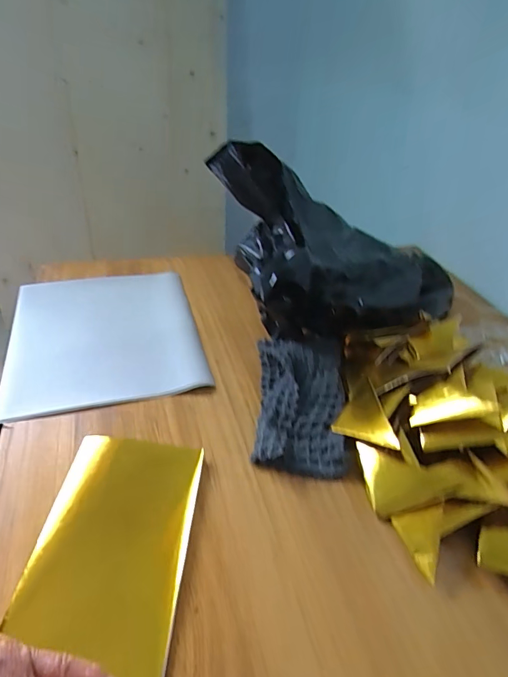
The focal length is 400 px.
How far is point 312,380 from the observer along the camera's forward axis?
0.447m

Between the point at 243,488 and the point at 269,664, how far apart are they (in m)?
0.122

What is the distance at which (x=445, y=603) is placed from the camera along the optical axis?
0.291m

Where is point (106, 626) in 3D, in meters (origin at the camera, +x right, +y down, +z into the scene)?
(-0.102, 0.200, 0.281)

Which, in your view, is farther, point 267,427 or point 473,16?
point 473,16

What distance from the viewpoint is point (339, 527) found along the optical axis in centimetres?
33.3

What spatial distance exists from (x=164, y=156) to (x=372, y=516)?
0.919 m

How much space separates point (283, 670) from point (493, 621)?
15.2 centimetres

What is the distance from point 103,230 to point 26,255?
0.224 metres

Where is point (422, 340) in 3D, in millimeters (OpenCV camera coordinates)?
(187, 2, 449)

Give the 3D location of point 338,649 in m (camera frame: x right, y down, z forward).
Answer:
(0.055, 0.204, 0.265)

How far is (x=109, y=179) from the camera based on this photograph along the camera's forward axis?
3.319ft

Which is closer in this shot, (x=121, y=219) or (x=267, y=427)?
(x=267, y=427)

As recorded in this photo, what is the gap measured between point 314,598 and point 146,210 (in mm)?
1024

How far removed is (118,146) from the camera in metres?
0.930

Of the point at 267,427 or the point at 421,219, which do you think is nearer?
the point at 267,427

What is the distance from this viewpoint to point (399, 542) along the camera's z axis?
32.4cm

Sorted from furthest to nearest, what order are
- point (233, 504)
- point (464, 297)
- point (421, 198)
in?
point (421, 198) → point (464, 297) → point (233, 504)

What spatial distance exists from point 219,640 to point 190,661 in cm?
2.1

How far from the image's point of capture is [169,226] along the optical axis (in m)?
1.142

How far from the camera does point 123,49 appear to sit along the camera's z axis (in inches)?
31.92

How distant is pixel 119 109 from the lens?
0.876 meters

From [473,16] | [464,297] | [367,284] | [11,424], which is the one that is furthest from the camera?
[473,16]
